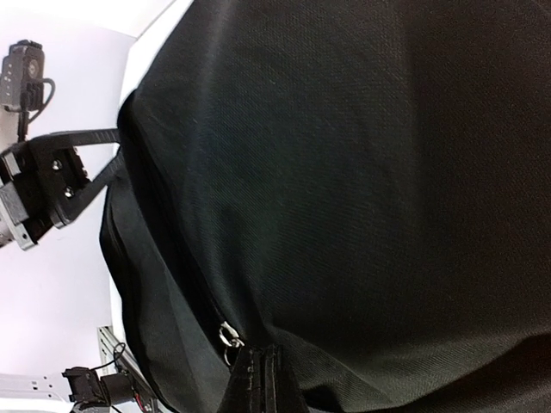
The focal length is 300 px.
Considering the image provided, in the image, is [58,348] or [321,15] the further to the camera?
[58,348]

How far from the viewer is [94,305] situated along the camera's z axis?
1.941 feet

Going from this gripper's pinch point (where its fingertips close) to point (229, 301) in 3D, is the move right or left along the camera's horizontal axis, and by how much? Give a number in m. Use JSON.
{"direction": "left", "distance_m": 0.022}

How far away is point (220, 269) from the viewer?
0.14 metres

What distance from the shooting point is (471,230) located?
0.247ft

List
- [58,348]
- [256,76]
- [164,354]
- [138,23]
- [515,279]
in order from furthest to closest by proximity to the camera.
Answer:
[138,23], [58,348], [164,354], [256,76], [515,279]

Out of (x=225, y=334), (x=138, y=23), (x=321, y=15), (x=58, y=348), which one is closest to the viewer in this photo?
(x=321, y=15)

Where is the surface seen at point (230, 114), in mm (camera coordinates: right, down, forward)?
(-18, -42, 130)

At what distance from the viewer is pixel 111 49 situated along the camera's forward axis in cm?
60.7

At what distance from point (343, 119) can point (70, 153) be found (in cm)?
18.8

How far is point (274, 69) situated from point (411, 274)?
93mm

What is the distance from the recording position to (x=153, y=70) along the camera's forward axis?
165 mm

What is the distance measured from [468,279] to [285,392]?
0.06 meters

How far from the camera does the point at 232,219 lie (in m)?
0.14

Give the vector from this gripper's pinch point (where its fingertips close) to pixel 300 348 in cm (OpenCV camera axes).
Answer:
(1.1, 1.0, 2.3)

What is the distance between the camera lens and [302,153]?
0.365 feet

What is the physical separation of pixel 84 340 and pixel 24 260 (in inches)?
9.44

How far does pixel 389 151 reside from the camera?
0.09 m

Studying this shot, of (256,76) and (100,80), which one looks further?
(100,80)

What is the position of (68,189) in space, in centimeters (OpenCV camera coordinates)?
(-14.1, -1.2, 17.6)

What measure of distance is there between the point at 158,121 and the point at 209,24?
67 millimetres

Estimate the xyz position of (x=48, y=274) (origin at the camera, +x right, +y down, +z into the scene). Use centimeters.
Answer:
(-48.3, 14.9, 51.5)

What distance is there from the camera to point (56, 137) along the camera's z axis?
0.525 feet

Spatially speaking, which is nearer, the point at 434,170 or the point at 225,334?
the point at 434,170

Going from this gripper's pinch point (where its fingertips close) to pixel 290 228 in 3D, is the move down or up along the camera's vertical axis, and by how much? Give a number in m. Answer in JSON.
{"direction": "up", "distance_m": 0.043}

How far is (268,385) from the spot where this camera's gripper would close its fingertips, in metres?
0.03

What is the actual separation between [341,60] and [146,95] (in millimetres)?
129
